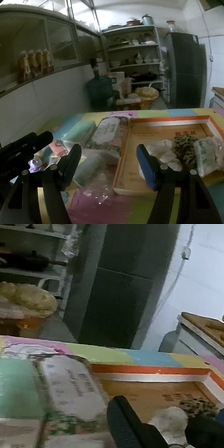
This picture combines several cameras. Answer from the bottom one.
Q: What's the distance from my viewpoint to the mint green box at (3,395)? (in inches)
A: About 8.2 inches.
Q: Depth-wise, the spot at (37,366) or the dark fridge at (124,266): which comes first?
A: The spot at (37,366) is in front.
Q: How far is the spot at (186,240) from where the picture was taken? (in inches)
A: Around 83.2 inches.
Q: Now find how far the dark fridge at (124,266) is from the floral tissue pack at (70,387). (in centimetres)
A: Around 190.3 centimetres, point to point.
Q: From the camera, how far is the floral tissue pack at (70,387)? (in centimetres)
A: The camera is 26.7 centimetres from the floral tissue pack at (70,387).
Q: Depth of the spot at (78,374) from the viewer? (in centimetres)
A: It's about 29.5 centimetres away.
